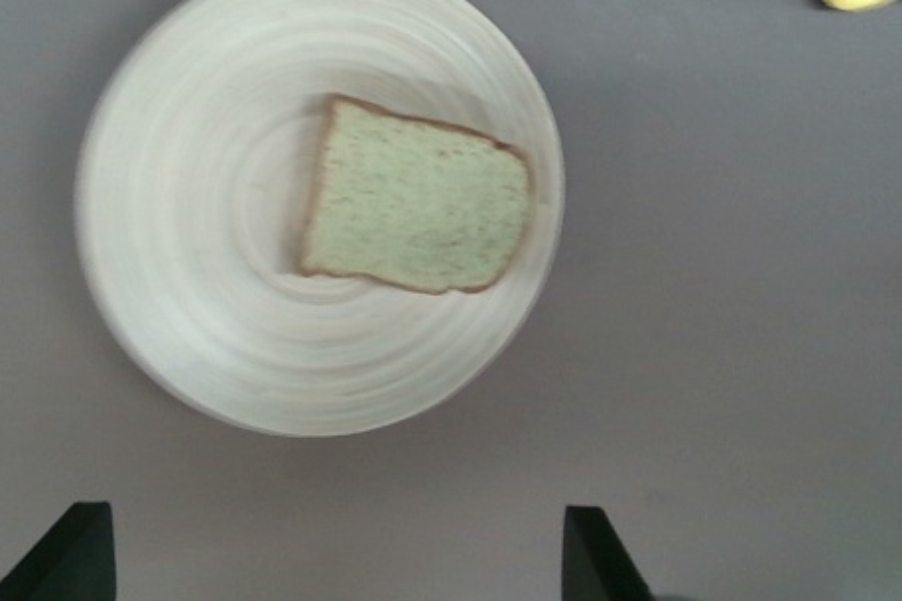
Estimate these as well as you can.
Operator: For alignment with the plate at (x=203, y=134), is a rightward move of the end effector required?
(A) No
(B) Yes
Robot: A
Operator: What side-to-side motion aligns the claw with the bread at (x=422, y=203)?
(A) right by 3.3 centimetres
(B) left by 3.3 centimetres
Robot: A
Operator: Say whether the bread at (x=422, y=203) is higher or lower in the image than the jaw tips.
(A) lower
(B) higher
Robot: B
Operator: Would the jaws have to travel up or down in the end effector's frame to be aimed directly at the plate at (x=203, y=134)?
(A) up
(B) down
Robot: A
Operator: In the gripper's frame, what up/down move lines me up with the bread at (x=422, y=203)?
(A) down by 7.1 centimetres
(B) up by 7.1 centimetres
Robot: B
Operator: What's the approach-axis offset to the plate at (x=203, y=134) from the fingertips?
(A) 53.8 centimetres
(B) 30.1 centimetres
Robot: B
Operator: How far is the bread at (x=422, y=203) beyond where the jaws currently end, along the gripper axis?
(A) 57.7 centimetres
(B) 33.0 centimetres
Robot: B
